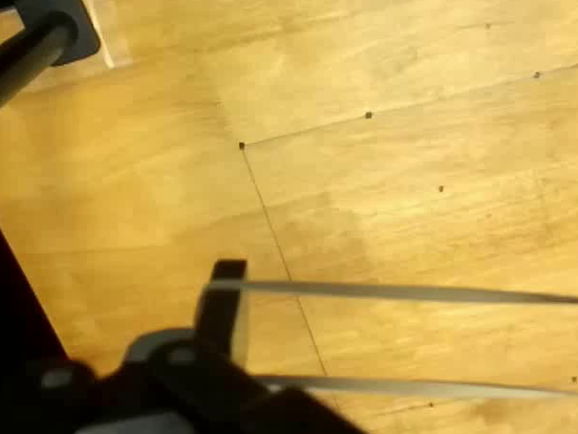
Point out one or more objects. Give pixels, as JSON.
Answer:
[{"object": "pale rubber band", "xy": [444, 292]}]

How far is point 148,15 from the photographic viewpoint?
0.519 meters

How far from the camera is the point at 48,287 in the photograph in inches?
25.38

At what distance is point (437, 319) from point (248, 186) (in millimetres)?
211

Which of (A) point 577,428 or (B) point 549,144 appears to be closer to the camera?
(B) point 549,144

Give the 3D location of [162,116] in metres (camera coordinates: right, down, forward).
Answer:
(-0.100, -0.080, 0.556)

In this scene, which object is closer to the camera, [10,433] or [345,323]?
[10,433]

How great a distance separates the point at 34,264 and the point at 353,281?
0.934ft

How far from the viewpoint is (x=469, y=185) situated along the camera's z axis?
1.875 ft

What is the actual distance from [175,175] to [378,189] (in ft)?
0.554

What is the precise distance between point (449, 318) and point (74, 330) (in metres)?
0.348

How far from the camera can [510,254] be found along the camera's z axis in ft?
1.970

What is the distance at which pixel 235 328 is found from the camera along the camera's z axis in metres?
0.132

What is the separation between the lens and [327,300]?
635 millimetres

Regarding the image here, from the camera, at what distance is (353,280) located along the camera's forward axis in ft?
2.046

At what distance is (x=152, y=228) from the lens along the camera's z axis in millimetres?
608

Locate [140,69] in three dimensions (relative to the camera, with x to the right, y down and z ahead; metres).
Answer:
(-0.114, -0.114, 0.539)

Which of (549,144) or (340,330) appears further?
(340,330)
